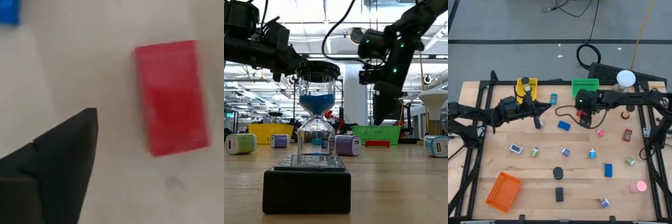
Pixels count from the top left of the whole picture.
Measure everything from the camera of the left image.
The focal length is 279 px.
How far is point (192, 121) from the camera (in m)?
0.15
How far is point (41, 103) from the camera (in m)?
0.16
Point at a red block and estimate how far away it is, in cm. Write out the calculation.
Pixel: (173, 97)
Edges: (164, 42), (179, 152)
Size in the image = √((179 − 164)² + (152 − 42)²) = 111 px
Real size ≈ 6.2 cm
Depth = focal length × real size / size in the image = 279 × 6.2 / 111 = 15.6 cm
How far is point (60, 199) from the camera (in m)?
0.07
